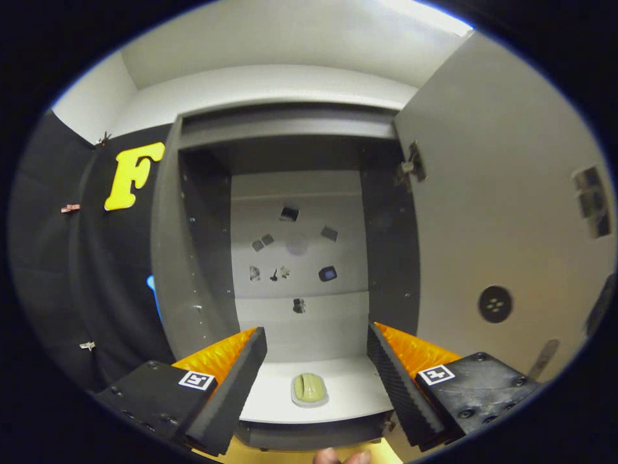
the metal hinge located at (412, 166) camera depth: 0.281 m
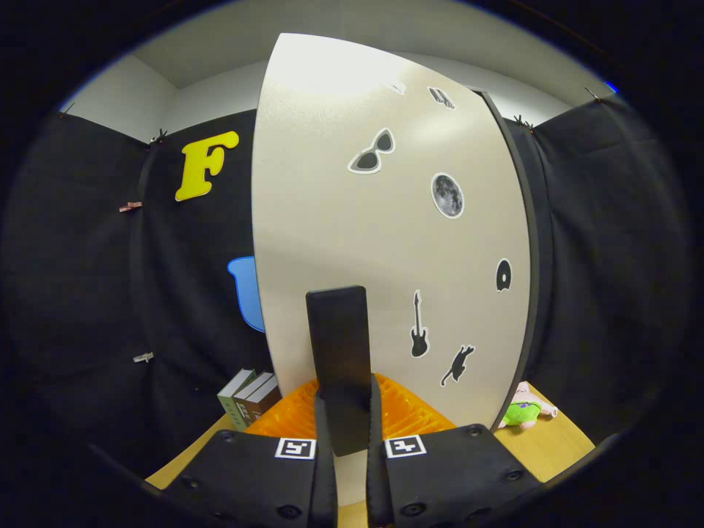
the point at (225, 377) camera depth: 0.703 m
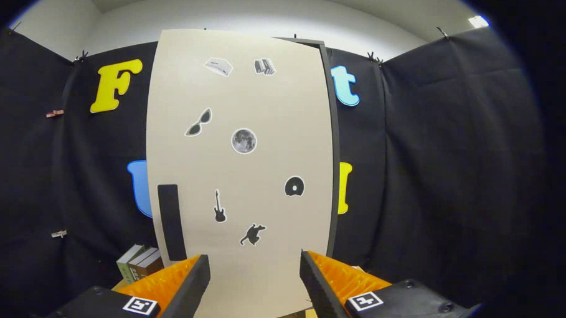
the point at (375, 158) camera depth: 1.261 m
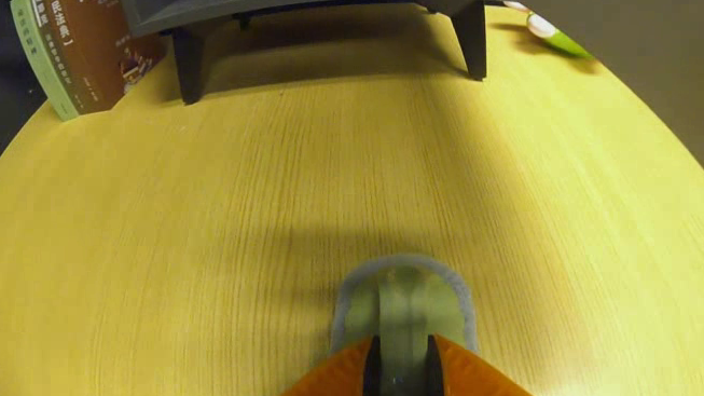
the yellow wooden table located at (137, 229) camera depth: 0.250 m
